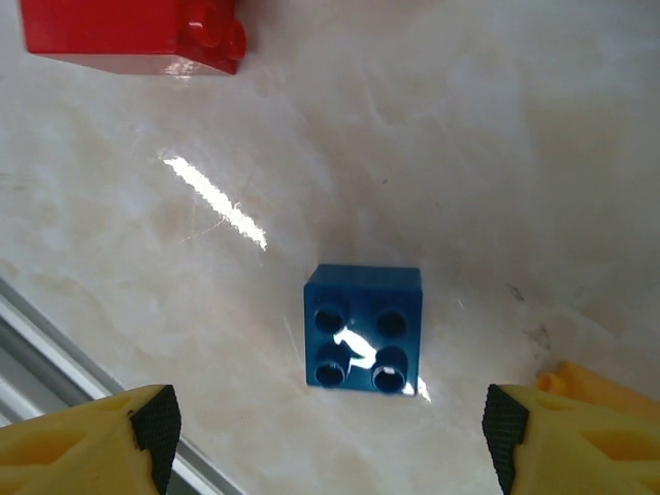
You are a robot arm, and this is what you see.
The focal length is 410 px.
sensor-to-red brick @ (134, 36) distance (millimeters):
87
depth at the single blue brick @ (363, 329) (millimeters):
107
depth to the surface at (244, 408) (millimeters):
146
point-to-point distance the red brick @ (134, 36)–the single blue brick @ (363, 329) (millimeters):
87
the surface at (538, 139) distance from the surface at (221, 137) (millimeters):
89
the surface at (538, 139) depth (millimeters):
106
